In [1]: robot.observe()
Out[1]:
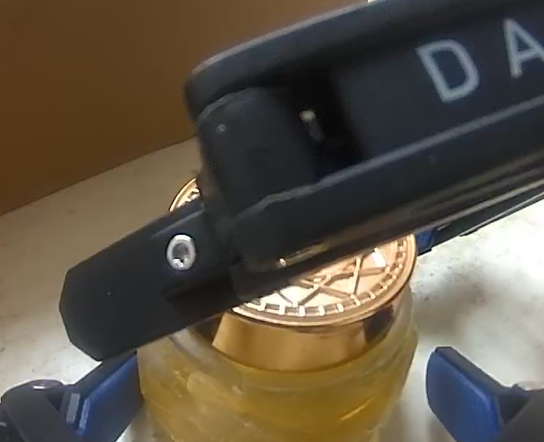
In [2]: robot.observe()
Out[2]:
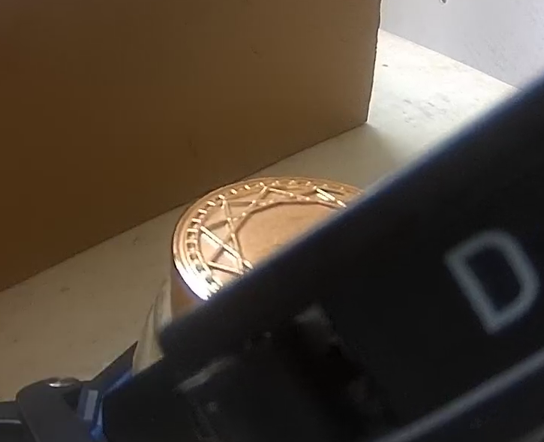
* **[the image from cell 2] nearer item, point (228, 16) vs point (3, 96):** Point (3, 96).
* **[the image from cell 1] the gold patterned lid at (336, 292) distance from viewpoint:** 10.6 cm.
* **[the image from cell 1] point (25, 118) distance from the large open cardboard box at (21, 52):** 2.7 cm.
